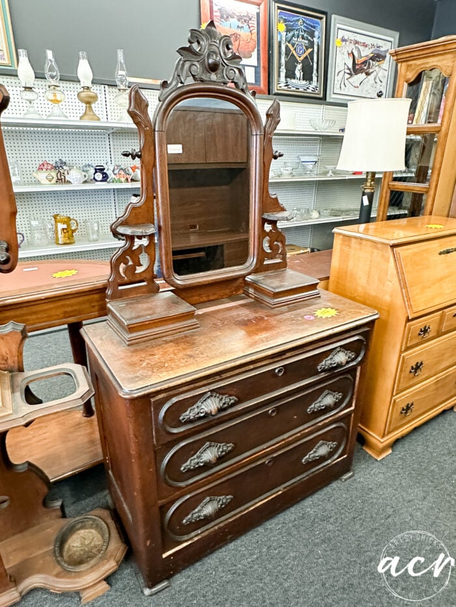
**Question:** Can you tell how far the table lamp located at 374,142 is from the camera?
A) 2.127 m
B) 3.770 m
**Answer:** A

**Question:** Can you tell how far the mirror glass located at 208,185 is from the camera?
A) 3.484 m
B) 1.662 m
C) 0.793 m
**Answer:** B

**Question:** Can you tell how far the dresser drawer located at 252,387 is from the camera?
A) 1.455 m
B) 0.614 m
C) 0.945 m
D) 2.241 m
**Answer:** A

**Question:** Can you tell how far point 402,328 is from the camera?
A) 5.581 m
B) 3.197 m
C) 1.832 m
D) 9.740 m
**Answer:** C

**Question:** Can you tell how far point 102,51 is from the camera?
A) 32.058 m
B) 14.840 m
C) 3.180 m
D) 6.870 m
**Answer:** C

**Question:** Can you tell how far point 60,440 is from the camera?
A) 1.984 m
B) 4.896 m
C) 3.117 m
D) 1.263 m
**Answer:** A

